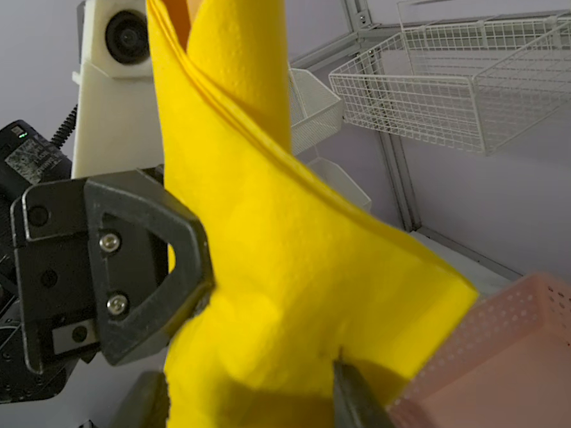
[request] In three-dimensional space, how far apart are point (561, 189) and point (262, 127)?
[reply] Approximately 64.7 centimetres.
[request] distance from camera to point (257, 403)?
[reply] 10.8 centimetres from the camera.
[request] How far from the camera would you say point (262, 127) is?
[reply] I'd estimate 9.9 centimetres.
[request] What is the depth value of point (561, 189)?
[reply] The depth is 62.5 centimetres.
